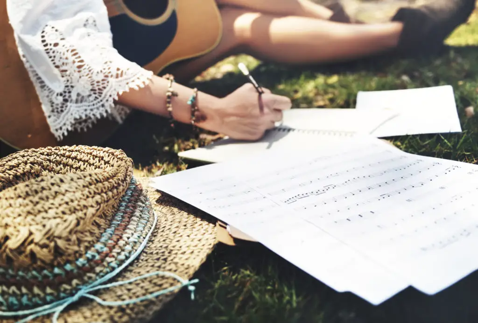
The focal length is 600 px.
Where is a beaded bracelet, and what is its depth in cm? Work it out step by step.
Position in the image: (170, 98)
Edge pixels: (170, 74), (171, 127)
Size in pixels = √((171 - 170)² + (127 - 74)²) = 53 px
Actual size ≈ 6.8 cm
Distance = focal length × actual size / size in pixels = 600 × 6.8 / 53 = 77.0 cm
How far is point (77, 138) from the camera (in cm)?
81.8
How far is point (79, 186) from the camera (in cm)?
54.6
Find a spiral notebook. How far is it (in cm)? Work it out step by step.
Position in the image: (296, 133)
Edge pixels: (179, 156), (394, 112)
Size in pixels = √((394 - 179)² + (156 - 112)²) = 219 px
Actual size ≈ 28.1 cm
Distance = focal length × actual size / size in pixels = 600 × 28.1 / 219 = 77.0 cm
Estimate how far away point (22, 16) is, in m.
0.726
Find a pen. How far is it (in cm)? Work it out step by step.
Position in the image: (250, 77)
Edge pixels: (239, 63), (262, 94)
Size in pixels = √((262 - 239)² + (94 - 63)²) = 39 px
Actual size ≈ 5.0 cm
Distance = focal length × actual size / size in pixels = 600 × 5.0 / 39 = 76.9 cm
